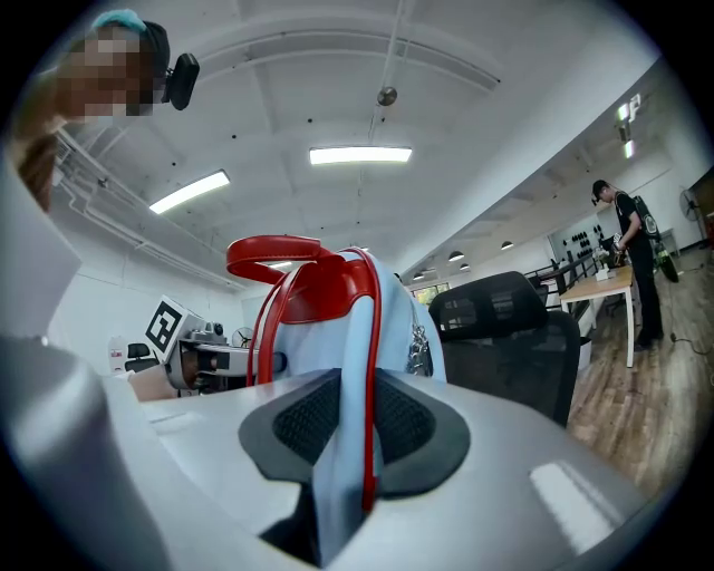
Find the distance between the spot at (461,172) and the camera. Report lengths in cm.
232.7 cm
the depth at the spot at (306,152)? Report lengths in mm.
2273 mm
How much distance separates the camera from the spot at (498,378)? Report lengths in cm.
36.8 cm
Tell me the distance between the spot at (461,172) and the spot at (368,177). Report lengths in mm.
1799 mm
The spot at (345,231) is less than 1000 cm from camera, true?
yes
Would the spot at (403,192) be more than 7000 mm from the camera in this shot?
no
